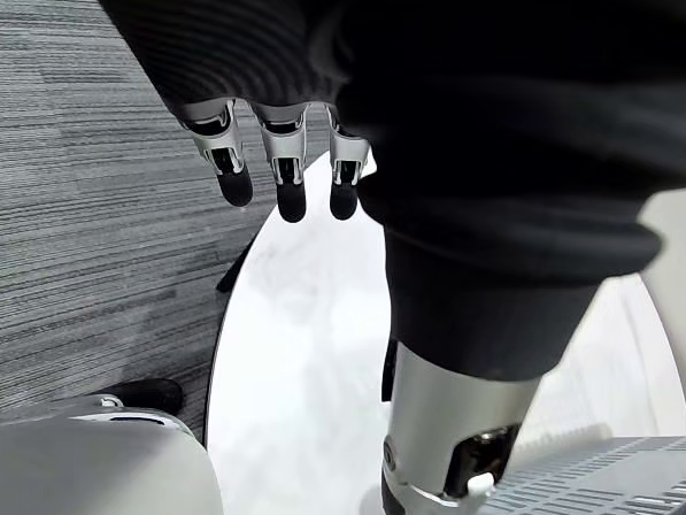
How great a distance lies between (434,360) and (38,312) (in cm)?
71.1

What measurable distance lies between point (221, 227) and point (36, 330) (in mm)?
328

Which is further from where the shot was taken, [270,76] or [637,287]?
[637,287]

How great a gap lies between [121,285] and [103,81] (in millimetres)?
402

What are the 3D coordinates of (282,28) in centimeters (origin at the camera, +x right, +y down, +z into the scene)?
(-1.0, -4.0, 6.1)

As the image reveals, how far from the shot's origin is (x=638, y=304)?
23.57 inches

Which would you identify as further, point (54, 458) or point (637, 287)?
point (637, 287)

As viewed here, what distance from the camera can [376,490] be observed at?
0.30 meters

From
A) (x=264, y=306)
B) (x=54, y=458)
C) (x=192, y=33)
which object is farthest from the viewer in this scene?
(x=264, y=306)

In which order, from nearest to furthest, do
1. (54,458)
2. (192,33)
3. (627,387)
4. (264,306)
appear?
1. (192,33)
2. (54,458)
3. (264,306)
4. (627,387)

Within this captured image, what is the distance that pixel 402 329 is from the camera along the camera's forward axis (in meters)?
0.07

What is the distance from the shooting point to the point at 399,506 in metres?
0.08

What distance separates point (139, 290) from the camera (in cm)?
62.8

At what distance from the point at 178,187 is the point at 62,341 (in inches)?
12.74

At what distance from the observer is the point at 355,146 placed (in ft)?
0.51

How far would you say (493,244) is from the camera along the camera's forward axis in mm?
50

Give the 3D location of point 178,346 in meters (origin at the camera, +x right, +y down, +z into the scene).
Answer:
(-0.292, 0.159, 0.630)

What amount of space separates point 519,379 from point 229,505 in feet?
0.89

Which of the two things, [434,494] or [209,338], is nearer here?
[434,494]

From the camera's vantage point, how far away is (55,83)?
0.66 meters

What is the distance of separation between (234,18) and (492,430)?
88 millimetres

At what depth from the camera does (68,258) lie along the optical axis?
59.9 cm

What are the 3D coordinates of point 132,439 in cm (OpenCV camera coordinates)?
(-8.8, 7.6, 14.8)
